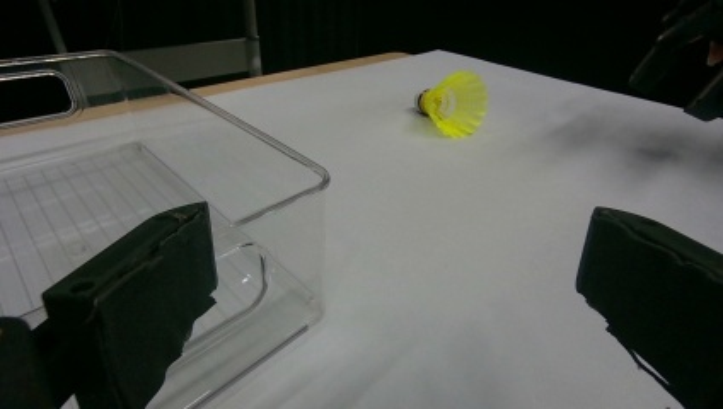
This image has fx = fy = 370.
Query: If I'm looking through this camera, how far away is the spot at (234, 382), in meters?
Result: 0.154m
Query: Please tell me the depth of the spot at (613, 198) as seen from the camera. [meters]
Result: 0.294m
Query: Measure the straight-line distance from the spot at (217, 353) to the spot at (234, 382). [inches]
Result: 0.8in
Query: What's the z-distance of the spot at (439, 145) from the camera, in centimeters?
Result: 35.1cm
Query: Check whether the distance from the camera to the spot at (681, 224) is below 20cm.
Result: no
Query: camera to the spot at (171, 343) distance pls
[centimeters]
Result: 7.0cm
